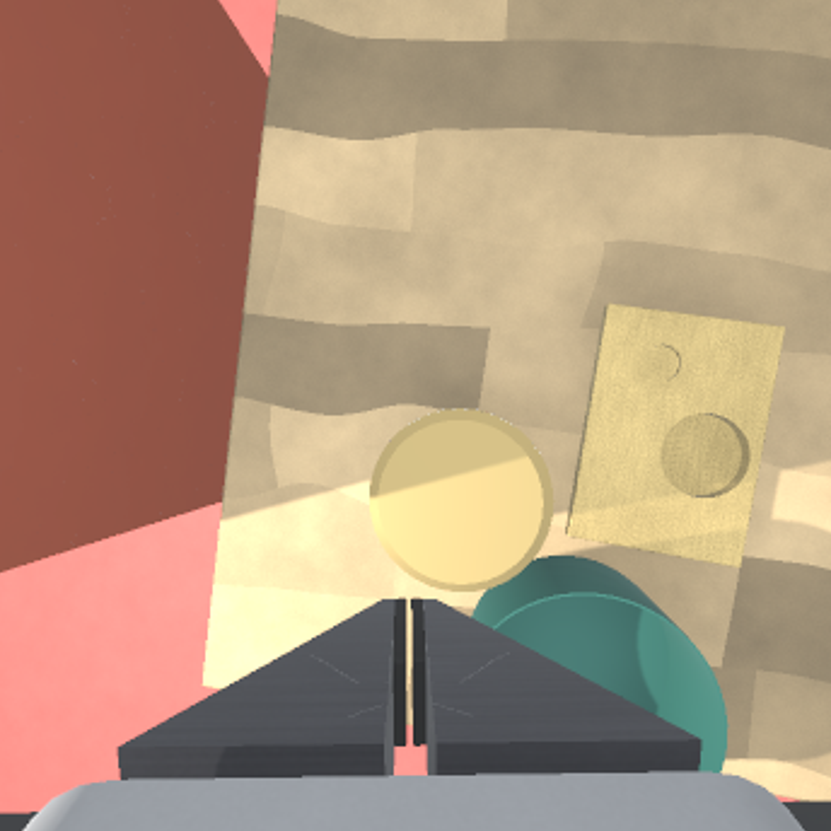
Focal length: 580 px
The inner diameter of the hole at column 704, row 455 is 4.4 cm.
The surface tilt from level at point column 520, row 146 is 0 deg.
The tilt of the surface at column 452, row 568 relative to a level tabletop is 1 deg.
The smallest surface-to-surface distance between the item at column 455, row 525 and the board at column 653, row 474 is 2.4 cm.
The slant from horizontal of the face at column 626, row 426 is 0 deg.
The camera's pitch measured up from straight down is 7 deg.
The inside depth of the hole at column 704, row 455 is 1.0 cm.
